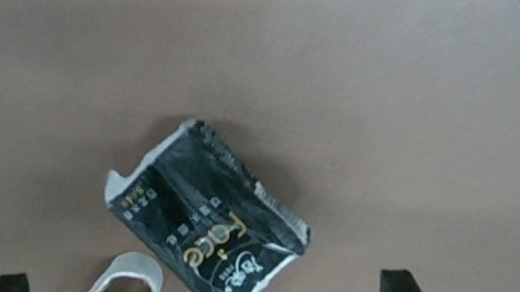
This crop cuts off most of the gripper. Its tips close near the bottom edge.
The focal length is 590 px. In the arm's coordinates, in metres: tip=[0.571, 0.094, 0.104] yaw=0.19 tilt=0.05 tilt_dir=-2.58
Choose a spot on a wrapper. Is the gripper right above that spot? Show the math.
Wrapper: at (207, 220)
Going straight down, the gripper lands at: (224, 196)
Offset right in the image ≈ -0.007 m
Offset up in the image ≈ -0.009 m
Image right, in the arm's axes = (cos(yaw), sin(yaw)) = (cos(0.19), sin(0.19)) = (0.982, 0.189)
Image up, in the arm's axes = (-sin(yaw), cos(yaw)) = (-0.189, 0.982)
Move = offset right × image right + offset up × image up = -0.007 × (0.982, 0.189) + (-0.009) × (-0.189, 0.982) = (-0.005, -0.010) m
Target = tip + move = (0.571, 0.094) + (-0.005, -0.010) = (0.566, 0.084) m
Distance to move = √((-0.005)² + (-0.010)²) = 0.011 m
Lined up (within 0.02 m)? 0.011 < 0.02, so yes
